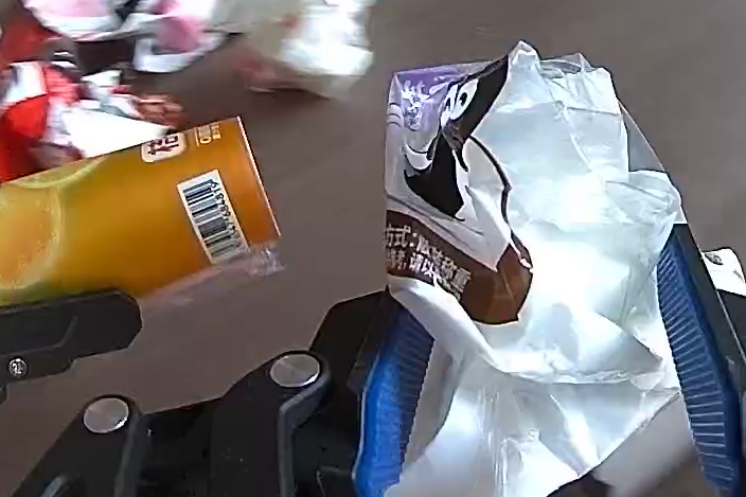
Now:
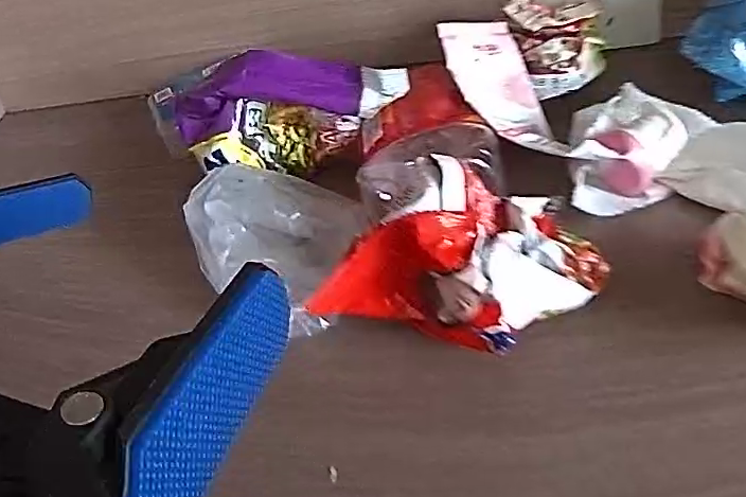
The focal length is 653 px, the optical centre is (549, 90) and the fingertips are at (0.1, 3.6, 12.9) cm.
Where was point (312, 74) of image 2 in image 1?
out of view
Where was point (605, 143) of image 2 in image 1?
[151, 12]
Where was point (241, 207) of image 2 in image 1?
out of view
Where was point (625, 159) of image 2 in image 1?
[167, 17]
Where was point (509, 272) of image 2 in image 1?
[84, 125]
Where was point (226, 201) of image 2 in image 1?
out of view
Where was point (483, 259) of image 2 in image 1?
[60, 121]
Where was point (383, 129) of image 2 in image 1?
out of view
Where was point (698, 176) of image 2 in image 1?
[238, 12]
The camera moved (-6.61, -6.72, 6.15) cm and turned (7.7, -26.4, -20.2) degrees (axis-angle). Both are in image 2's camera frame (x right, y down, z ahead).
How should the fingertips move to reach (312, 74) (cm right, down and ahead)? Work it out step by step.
Match in image 1: out of view, so can't triangulate
Estimated depth ≈ 30.3 cm
Right of the camera ≈ -11.6 cm
Down from the camera ≈ -0.7 cm
Offset = (right, down, depth) - fingertips = (-11.6, -0.7, 30.3) - (0.1, 3.6, 12.9) = (-11.7, -4.3, 17.4) cm
Between the fingers? no
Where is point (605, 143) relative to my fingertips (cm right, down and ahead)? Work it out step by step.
Match in image 1: (151, 12)
Lens distortion: too large to triangulate
Estimated depth ≈ 31.4 cm
Right of the camera = (x - centre x) · depth / focal length = (605 - 549) · 31.4 / 653 = 2.7 cm
Down from the camera = (y - centre y) · depth / focal length = (143 - 90) · 31.4 / 653 = 2.5 cm
Offset = (right, down, depth) - fingertips = (2.7, 2.5, 31.4) - (0.1, 3.6, 12.9) = (2.6, -1.1, 18.5) cm
Between the fingers? no
